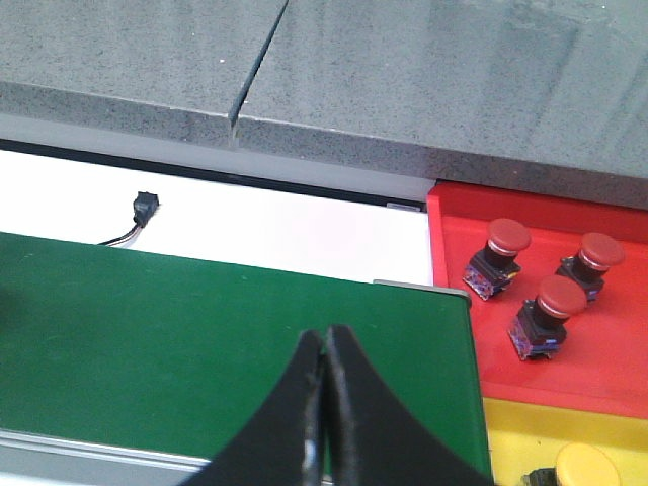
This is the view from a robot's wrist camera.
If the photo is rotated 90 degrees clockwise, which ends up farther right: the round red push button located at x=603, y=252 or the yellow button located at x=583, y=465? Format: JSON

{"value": "the round red push button"}

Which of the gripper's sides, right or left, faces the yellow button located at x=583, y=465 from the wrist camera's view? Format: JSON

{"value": "right"}

